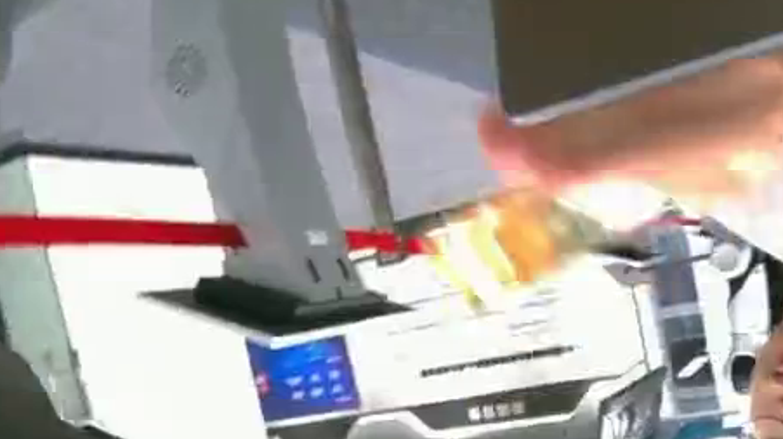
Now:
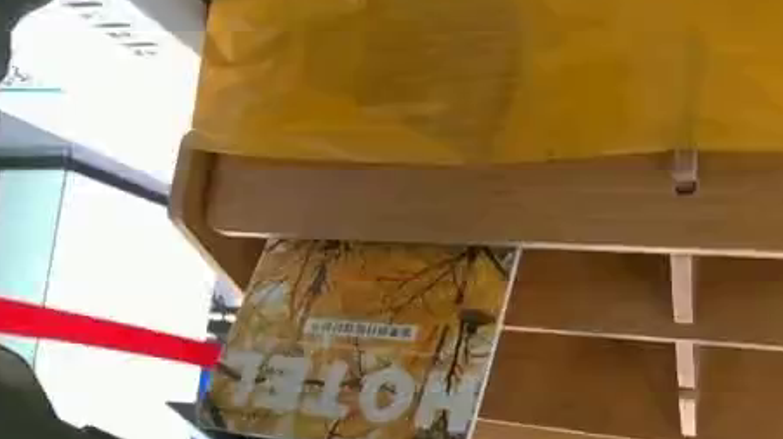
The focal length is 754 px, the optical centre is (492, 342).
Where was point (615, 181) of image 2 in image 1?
out of view
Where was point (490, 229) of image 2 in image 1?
out of view
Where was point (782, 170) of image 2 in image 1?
out of view
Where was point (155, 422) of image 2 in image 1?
[210, 368]
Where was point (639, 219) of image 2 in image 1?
out of view
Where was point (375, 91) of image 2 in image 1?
out of view
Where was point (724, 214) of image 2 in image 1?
out of view
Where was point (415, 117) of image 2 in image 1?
out of view
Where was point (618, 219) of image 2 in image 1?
out of view
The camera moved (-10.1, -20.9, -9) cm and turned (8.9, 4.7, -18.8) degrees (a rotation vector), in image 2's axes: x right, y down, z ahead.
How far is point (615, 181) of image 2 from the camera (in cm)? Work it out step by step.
In image 1: out of view, so can't triangulate
Estimated depth ≈ 12.2 cm
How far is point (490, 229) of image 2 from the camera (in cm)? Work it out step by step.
In image 1: out of view, so can't triangulate
Estimated depth ≈ 13.0 cm
